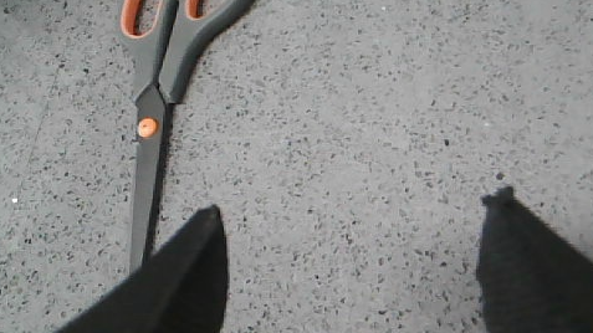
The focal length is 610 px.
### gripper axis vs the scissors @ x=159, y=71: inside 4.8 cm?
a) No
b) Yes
a

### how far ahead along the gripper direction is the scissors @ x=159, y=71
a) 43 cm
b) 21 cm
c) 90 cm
b

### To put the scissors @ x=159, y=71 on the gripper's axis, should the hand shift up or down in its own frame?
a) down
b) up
a

